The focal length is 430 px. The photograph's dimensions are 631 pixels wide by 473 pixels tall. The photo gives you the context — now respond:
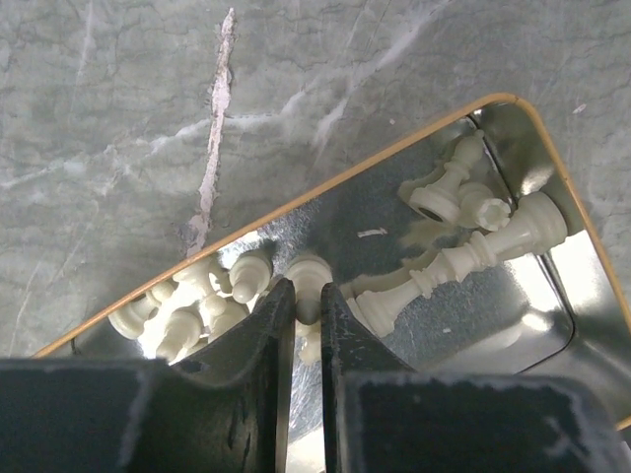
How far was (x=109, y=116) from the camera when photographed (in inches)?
6.54

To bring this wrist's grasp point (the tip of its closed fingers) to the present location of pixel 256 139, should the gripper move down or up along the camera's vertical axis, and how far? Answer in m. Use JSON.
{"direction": "up", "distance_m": 0.056}

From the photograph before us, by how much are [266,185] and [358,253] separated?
0.045 meters

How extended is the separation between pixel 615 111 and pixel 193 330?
0.185 m

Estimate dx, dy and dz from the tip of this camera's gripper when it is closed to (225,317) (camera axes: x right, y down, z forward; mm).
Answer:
(-33, 13, 16)

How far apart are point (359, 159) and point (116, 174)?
96 mm

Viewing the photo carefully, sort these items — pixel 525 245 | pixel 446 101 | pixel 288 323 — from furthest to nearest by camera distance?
pixel 446 101, pixel 525 245, pixel 288 323

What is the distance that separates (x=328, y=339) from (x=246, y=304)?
3.18 inches

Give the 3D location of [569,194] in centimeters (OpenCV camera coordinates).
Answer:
(7.4, -1.2, 12.1)

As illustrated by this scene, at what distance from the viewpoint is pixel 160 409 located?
0.114ft

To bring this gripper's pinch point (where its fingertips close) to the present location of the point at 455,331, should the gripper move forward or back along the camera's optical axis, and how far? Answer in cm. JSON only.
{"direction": "forward", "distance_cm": 2.8}

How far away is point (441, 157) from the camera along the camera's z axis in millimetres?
163

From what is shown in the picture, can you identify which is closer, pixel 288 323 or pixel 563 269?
pixel 288 323

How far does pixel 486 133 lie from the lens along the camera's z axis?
0.155 m

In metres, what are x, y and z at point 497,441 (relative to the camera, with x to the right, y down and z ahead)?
(0.013, 0.015, 0.030)

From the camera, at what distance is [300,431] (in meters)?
0.190

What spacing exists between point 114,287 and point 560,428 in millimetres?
181

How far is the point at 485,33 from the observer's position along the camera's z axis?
0.156 meters

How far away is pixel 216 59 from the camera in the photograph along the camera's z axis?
0.528ft

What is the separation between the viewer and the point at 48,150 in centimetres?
16.9

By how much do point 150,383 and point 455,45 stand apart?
16.3cm

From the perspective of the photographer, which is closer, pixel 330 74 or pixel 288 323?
pixel 288 323

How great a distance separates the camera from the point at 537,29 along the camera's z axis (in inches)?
6.12

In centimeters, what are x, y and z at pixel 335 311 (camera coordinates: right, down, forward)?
(0.5, 2.0, 11.1)

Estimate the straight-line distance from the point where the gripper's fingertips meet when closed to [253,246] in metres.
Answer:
0.034

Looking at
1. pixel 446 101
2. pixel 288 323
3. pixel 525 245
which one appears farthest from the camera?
pixel 446 101

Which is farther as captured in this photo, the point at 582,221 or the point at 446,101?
the point at 446,101
